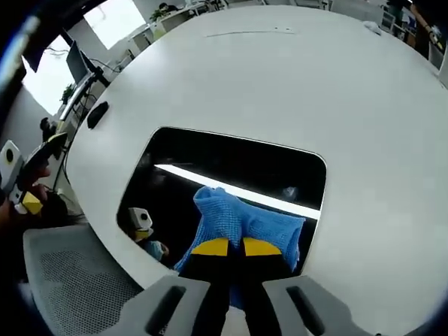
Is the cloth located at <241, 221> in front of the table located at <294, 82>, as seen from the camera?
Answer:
yes
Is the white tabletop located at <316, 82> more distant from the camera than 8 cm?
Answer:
yes
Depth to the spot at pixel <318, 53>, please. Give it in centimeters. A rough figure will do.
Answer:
Roughly 21 cm from the viewpoint.
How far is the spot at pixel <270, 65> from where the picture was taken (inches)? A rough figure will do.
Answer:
9 in.
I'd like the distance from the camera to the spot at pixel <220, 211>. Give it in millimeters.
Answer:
Approximately 109 mm.
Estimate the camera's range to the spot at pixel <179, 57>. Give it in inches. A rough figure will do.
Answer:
Its depth is about 14 in.
